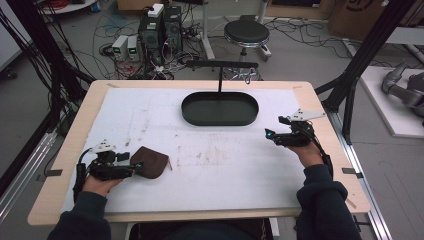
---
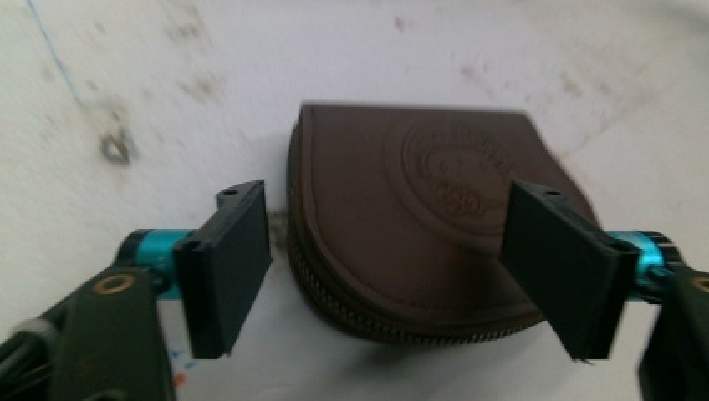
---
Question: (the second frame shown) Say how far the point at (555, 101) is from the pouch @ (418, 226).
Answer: approximately 16.9 cm

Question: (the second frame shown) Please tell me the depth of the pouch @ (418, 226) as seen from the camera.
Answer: approximately 10.3 cm

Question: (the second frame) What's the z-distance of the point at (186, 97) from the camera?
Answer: approximately 14.9 cm

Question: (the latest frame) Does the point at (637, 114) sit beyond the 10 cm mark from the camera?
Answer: yes

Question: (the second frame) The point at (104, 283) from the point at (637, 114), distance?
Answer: approximately 29.4 cm

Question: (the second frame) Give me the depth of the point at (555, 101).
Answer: approximately 21.8 cm

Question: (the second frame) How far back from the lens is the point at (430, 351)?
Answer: approximately 11.8 cm

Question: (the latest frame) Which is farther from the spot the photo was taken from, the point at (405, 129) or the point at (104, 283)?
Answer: the point at (405, 129)

